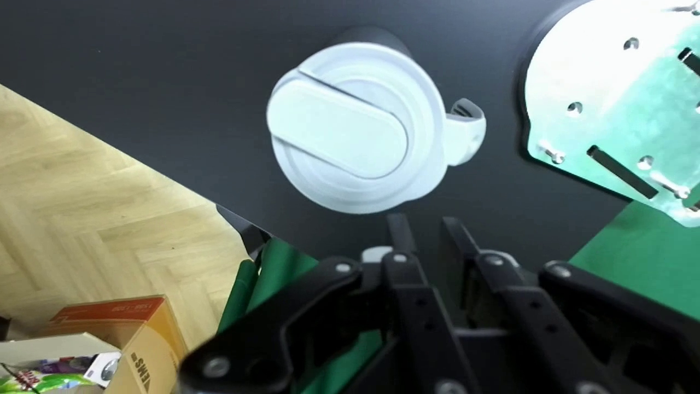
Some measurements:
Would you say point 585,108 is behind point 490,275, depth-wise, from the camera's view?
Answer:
yes
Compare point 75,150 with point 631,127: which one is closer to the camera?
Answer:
point 631,127
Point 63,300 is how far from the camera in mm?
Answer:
1518
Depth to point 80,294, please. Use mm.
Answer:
1505
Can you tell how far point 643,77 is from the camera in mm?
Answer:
388
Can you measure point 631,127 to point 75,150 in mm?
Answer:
1443
